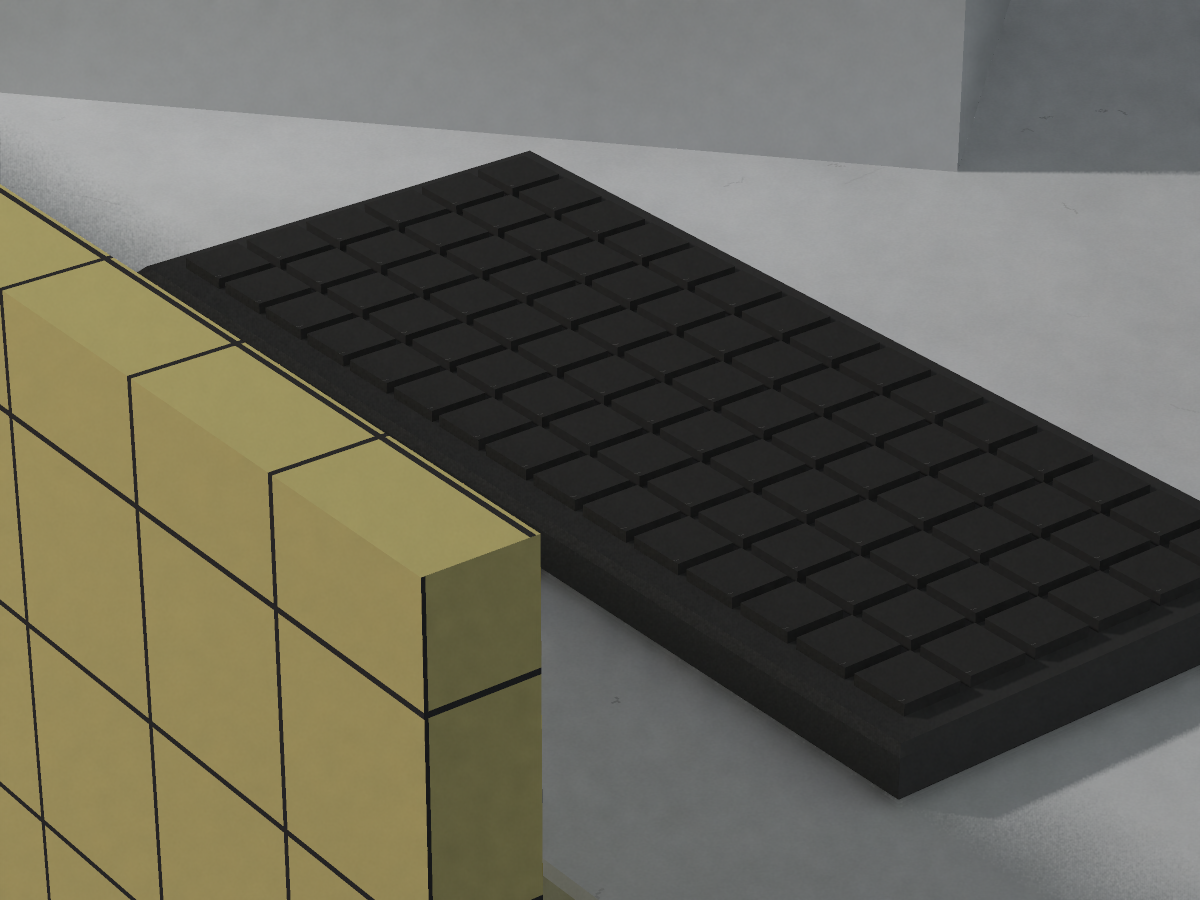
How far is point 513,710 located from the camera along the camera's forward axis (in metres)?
0.53

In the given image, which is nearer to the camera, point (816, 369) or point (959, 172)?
point (816, 369)

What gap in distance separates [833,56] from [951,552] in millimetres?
262

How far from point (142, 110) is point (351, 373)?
216mm

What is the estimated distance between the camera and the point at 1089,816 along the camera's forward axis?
0.79 m

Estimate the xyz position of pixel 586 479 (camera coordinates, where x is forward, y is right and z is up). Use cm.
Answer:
(88.9, -0.3, -0.7)

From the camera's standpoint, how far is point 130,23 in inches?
44.19

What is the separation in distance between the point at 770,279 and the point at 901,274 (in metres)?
0.05

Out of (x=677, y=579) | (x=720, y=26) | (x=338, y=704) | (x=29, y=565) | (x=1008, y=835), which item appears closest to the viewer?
(x=338, y=704)

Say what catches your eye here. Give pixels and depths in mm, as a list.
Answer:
- keyboard [732,463]: 896 mm

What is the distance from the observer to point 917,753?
79.4 centimetres

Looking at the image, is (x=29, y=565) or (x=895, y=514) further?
(x=895, y=514)

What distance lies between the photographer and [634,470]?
35.15 inches

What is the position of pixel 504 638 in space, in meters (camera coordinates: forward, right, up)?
(0.524, -0.013, -0.026)

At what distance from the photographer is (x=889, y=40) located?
1.08 meters

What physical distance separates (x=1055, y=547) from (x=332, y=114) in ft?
1.12

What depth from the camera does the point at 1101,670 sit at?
2.698 feet

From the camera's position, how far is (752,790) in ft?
2.63
